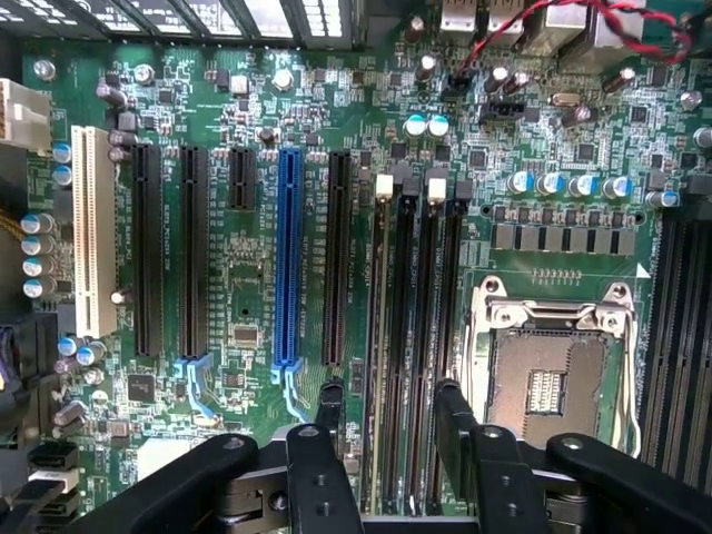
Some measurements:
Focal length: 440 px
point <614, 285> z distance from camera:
0.190 m
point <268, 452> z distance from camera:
0.106 m
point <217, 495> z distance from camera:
0.093 m
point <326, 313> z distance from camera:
0.187 m
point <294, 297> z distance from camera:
0.185 m
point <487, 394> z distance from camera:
0.195 m
